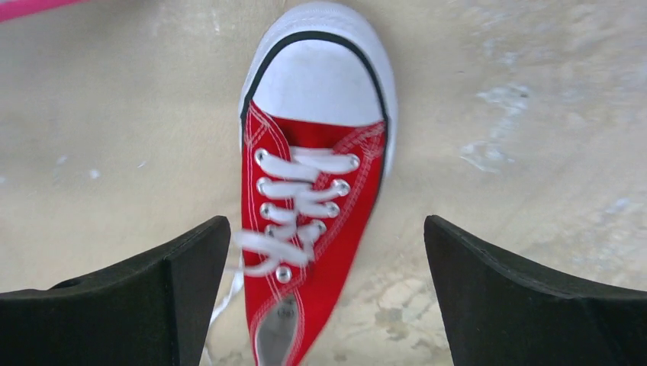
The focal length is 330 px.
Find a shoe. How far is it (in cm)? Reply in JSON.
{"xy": [317, 110], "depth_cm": 16.2}
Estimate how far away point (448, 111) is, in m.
0.21
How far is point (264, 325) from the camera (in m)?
0.22
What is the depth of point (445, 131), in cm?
21.2
